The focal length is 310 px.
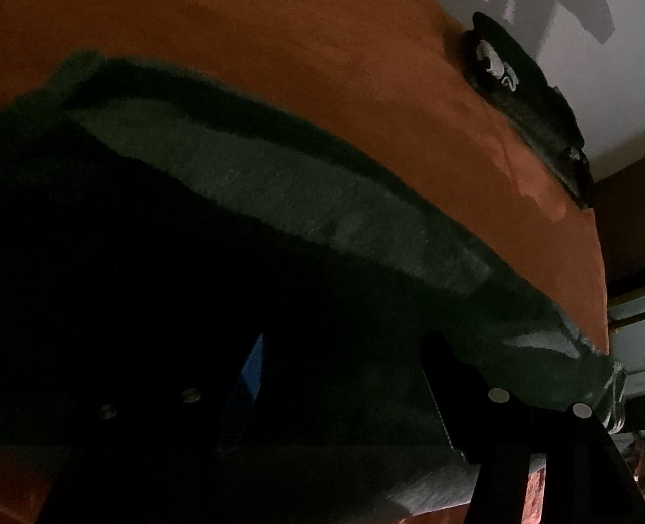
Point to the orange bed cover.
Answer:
(298,28)

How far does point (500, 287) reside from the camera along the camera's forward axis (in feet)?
0.759

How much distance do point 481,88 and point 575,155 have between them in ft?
1.057

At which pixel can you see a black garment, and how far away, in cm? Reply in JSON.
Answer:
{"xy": [526, 93], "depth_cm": 44.9}

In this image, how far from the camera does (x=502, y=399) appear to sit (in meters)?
0.073

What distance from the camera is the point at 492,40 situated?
445 mm

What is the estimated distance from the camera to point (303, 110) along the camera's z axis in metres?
0.229

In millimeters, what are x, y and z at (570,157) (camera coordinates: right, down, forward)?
(574, -241, 501)

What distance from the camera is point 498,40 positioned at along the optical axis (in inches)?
17.70

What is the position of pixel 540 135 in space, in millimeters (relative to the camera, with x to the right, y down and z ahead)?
(458, -267, 480)

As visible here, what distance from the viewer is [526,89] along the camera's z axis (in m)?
0.450

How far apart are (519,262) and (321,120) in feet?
0.952

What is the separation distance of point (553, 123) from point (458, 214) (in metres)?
0.485

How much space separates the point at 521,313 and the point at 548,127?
511mm

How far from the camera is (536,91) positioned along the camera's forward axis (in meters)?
0.457

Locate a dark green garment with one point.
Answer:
[258,197]

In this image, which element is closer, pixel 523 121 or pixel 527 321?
pixel 527 321

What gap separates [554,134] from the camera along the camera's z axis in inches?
18.91
